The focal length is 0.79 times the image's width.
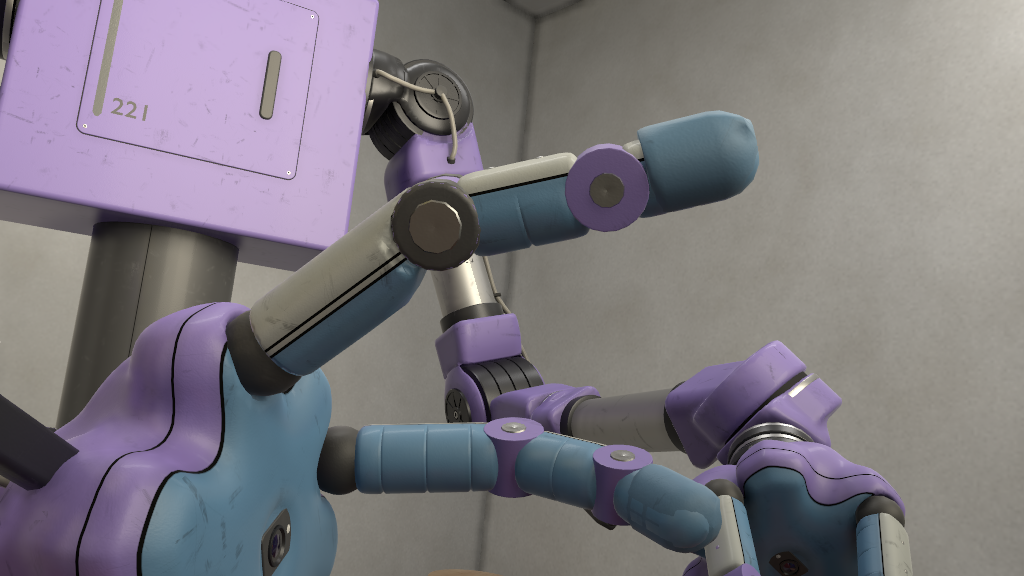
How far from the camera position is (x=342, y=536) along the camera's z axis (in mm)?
2625

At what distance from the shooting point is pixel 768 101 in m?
2.488

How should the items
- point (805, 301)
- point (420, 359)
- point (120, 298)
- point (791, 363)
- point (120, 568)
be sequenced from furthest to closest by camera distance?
point (420, 359), point (805, 301), point (120, 298), point (791, 363), point (120, 568)

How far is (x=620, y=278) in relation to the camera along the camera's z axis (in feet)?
9.122

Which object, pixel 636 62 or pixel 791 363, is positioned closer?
pixel 791 363

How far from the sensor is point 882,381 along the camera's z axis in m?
2.087

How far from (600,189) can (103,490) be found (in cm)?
12.7

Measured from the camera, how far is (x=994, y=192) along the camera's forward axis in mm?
1979

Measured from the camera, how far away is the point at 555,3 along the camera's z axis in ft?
10.591

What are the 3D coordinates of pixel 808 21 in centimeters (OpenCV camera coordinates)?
(88.6, -79.6, 243.9)

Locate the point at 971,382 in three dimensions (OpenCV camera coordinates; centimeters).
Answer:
(109.0, 22.4, 193.7)

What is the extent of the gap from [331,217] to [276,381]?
0.695 metres

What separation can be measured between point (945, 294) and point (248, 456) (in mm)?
2134

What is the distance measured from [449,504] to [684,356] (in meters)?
1.027

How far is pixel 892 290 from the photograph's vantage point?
211.1cm

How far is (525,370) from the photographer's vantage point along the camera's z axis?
918mm

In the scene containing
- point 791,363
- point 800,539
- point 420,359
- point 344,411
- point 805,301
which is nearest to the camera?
point 800,539

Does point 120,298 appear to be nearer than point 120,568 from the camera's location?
No

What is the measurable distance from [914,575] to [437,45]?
89.05 inches

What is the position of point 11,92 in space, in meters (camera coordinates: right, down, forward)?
(-0.462, -0.180, 0.753)

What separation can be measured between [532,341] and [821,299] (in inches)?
43.91

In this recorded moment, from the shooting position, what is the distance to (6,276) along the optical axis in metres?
2.014
